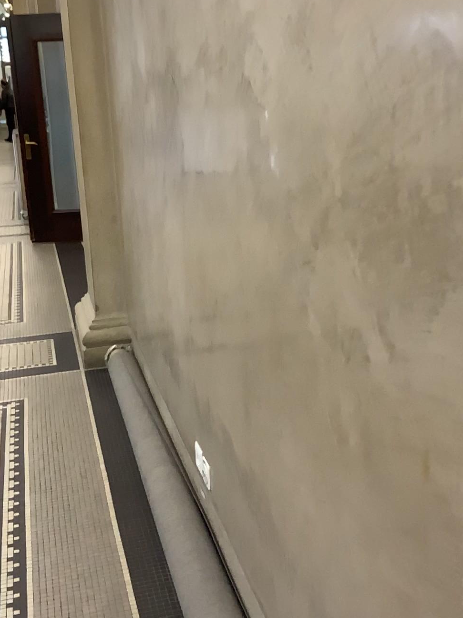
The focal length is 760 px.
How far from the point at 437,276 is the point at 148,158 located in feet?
7.01

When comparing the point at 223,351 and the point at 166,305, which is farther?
the point at 166,305

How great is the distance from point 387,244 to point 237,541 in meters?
1.36

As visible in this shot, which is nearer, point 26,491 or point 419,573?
point 419,573

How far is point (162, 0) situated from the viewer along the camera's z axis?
2.29 meters

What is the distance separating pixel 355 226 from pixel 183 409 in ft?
5.52

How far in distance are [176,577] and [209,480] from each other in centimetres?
30

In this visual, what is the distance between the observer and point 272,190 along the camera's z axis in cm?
148

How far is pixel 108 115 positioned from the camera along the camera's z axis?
145 inches

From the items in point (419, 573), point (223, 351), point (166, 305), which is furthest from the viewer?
point (166, 305)

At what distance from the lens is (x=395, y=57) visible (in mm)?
939

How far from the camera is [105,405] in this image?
3748mm

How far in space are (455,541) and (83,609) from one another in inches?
65.0

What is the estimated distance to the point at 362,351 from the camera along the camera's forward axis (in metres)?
1.15

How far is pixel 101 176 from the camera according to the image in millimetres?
4180

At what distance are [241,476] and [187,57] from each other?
1.13 meters

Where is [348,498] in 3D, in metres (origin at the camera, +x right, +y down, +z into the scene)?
(0.19, 0.31, 1.28)

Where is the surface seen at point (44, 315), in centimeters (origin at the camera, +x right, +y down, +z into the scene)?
(-122, 4, 496)

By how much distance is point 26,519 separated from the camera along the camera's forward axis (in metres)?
2.79

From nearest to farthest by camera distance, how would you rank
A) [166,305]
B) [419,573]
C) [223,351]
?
[419,573] → [223,351] → [166,305]

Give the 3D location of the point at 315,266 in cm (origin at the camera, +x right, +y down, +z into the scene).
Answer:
(14, -7, 131)

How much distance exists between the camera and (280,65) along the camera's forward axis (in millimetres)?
1347
